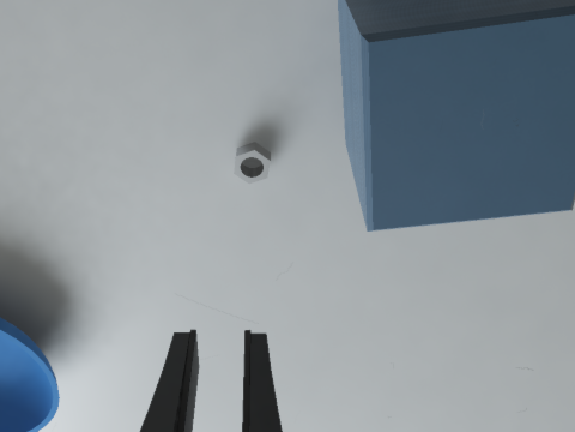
Relative to the camera, the nut @ <256, 172> sits at a depth of 0.20 m.
For the cube @ <470, 105> versus the point at <123, 136>, closer to the camera is the cube @ <470, 105>.
The image puts the point at <103, 51> at a depth of 0.18 m.
Between the point at <37, 120> and the point at <453, 335>, the object deeper in the scene is the point at <453, 335>.
The distance between the lens and the point at <24, 204> is 0.21 m.
The depth at the point at <437, 130> is 0.14 m.
